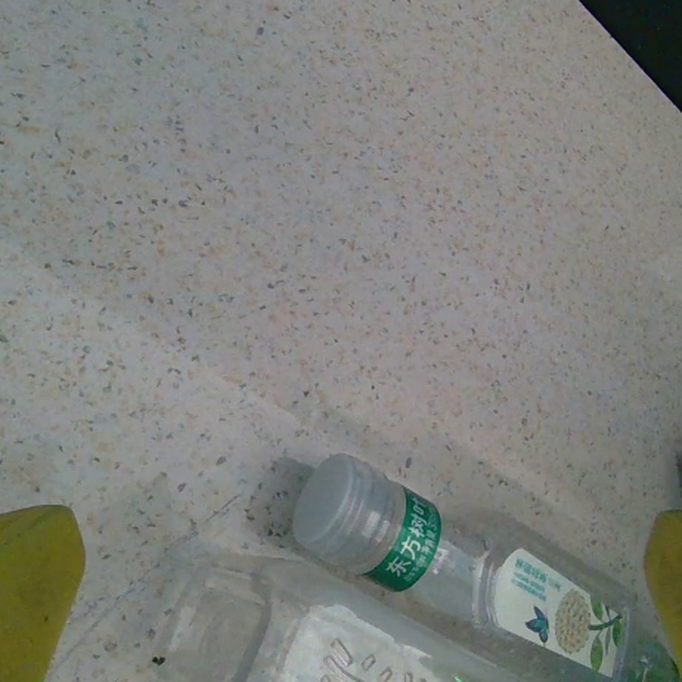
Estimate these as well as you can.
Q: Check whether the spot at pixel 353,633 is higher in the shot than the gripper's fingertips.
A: No.
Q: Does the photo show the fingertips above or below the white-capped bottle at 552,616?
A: Above.
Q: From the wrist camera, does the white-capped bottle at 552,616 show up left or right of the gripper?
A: Right.
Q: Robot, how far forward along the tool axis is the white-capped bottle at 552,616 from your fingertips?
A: 3.5 inches.
